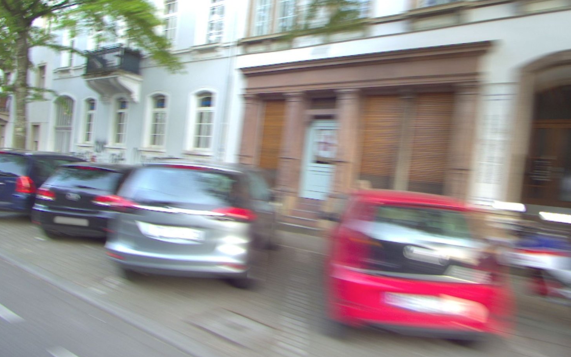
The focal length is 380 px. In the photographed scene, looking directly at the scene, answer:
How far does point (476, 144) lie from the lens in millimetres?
8219

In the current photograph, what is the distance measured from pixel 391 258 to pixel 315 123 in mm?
8452

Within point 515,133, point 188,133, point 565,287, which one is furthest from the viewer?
point 188,133

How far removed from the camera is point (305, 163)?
38.0 feet

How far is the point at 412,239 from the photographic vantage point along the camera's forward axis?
142 inches

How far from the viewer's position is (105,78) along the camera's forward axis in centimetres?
1636

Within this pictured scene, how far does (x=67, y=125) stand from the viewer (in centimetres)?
2062

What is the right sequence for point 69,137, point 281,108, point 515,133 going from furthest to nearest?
1. point 69,137
2. point 281,108
3. point 515,133

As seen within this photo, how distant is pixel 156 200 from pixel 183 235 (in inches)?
21.4

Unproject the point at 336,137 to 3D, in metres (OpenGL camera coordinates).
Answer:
(1.40, 1.05, -10.34)

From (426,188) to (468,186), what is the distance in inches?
45.0

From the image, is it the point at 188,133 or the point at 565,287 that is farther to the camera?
the point at 188,133

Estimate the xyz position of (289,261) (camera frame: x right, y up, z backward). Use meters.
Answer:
(0.07, -1.49, -7.11)

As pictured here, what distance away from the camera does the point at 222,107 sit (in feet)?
43.9

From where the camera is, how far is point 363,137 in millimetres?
10342

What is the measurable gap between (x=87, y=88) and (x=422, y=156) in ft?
48.5

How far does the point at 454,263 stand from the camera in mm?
3414

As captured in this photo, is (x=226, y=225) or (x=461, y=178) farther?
(x=461, y=178)

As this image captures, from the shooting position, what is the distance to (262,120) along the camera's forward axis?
12.6 m

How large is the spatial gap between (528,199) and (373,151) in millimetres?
3912

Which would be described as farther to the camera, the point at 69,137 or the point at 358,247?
the point at 69,137

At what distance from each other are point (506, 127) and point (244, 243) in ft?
20.9

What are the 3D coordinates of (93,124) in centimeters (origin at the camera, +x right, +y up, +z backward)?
(-890, 237, -1887)
